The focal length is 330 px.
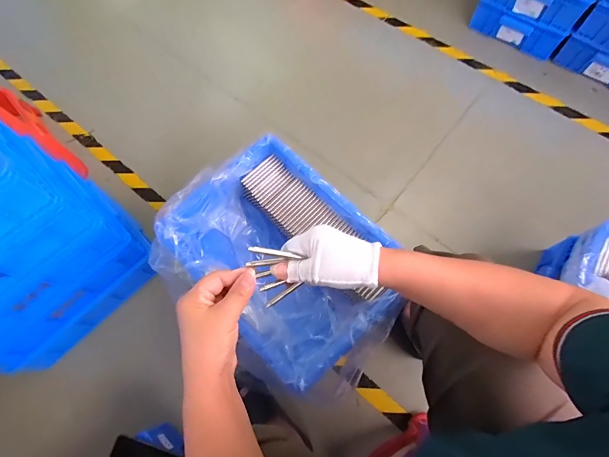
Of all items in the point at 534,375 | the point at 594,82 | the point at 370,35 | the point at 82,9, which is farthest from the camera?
the point at 370,35

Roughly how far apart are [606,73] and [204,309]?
1.350 metres

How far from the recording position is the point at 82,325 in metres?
0.789

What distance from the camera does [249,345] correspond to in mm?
552

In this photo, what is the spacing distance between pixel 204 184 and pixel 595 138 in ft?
3.810

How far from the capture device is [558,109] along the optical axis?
1046 mm

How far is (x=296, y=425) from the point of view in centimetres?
77.0

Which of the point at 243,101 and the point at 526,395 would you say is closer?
the point at 526,395

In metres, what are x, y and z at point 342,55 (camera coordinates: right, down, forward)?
(0.166, -0.750, 1.437)

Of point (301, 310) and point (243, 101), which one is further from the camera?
point (243, 101)

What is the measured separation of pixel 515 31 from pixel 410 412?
3.853 ft

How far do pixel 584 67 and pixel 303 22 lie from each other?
1.038 metres

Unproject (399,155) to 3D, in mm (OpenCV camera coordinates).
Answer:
(288, -221, 1003)

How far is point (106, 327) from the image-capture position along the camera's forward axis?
83.4 centimetres

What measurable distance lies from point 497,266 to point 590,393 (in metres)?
0.138

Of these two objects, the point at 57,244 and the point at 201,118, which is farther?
the point at 201,118

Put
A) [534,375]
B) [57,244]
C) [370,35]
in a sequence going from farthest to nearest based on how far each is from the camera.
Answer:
[370,35] → [57,244] → [534,375]

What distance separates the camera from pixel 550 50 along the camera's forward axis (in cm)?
105.8

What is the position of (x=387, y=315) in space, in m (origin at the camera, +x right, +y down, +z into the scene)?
(0.138, 0.145, 0.552)

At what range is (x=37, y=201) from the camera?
51.5 centimetres

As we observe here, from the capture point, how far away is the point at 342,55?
1438 millimetres

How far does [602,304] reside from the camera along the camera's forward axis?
32.6cm

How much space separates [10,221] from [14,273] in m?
0.134
